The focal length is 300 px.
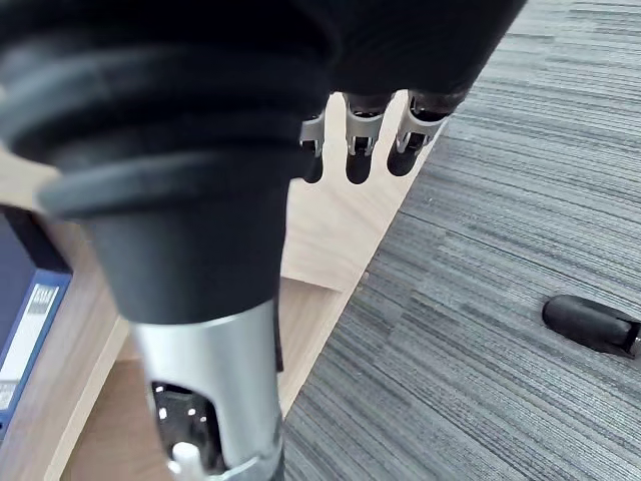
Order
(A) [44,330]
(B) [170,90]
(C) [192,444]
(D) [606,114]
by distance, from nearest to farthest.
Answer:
(B) [170,90], (C) [192,444], (A) [44,330], (D) [606,114]

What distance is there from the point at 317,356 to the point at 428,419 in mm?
253

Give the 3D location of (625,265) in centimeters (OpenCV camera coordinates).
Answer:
(49.1, 2.0, 46.3)

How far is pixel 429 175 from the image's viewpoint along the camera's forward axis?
2.163 feet

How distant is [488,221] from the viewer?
0.577 metres

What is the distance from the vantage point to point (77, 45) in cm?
3.9

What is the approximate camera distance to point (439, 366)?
22.14 inches

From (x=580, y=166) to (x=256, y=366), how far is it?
684 millimetres

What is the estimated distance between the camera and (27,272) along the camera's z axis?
0.335 meters

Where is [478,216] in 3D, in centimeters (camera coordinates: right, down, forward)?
(32.4, -6.9, 58.9)

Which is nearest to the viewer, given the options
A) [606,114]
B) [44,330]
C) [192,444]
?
[192,444]

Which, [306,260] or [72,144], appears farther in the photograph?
[306,260]

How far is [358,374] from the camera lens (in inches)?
24.97

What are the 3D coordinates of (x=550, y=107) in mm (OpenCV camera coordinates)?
(451, -275, 566)

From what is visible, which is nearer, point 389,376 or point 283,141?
point 283,141

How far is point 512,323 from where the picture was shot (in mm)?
522

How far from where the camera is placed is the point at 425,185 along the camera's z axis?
658 mm

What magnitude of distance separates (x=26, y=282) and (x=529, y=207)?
75.6 cm

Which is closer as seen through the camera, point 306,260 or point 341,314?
point 306,260

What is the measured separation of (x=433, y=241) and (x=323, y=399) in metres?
0.415

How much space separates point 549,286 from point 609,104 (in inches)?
13.39

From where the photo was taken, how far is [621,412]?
42.9 centimetres

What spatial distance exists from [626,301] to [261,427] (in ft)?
2.058
